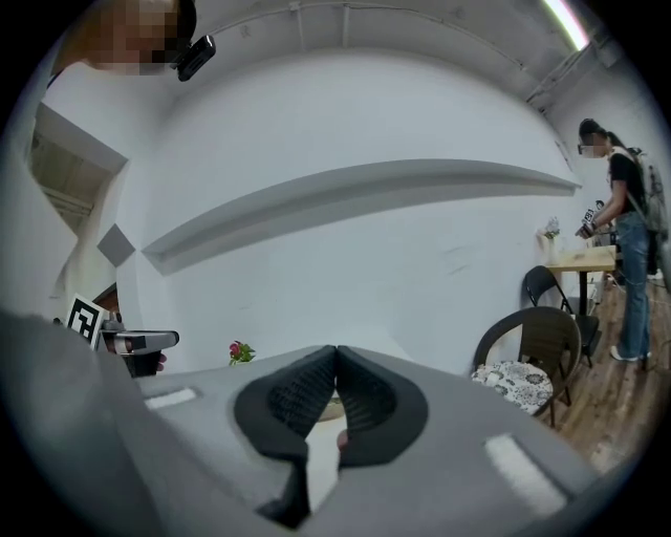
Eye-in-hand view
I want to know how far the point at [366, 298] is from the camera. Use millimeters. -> 691 millimeters
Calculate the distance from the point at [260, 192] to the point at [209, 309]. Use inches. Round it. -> 26 inches
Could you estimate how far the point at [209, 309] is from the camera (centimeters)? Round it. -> 69 centimeters
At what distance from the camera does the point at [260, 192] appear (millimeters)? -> 572 millimeters
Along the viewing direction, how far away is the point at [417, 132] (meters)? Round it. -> 0.59 meters
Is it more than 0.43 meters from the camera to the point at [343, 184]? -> yes
